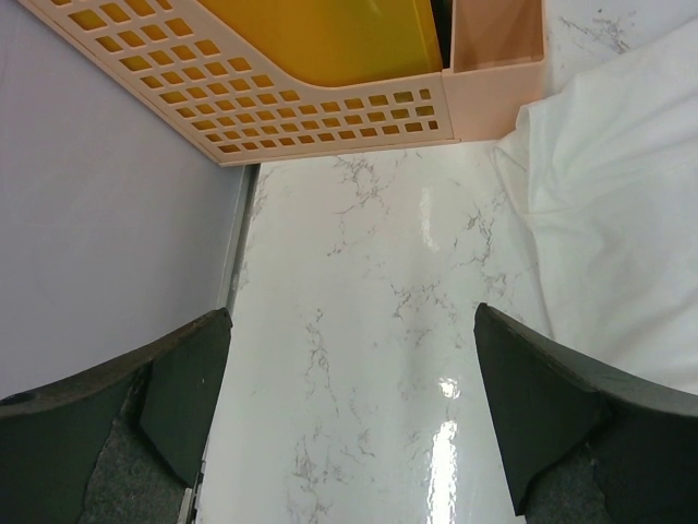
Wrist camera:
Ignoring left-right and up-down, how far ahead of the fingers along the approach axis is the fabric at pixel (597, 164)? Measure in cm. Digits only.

19.6

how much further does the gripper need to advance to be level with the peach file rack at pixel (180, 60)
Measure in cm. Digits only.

23.4

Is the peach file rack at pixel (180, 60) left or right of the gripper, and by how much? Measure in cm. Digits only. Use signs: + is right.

-12.7

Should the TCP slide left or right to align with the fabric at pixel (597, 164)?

right

